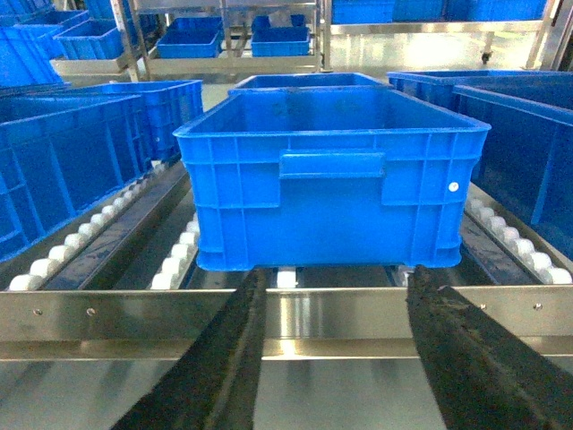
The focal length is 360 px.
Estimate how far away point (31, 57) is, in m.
1.064
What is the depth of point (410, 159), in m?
0.360
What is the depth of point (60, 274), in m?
0.412
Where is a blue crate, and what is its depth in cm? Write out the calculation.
Pixel: (337, 175)
Edges: (191, 180), (469, 175)
Size in pixels = √((469 − 191)² + (180 − 175)²) = 278 px
True size ≈ 29.2 cm
Distance = focal length × true size / size in pixels = 360 × 29.2 / 278 = 37.8 cm
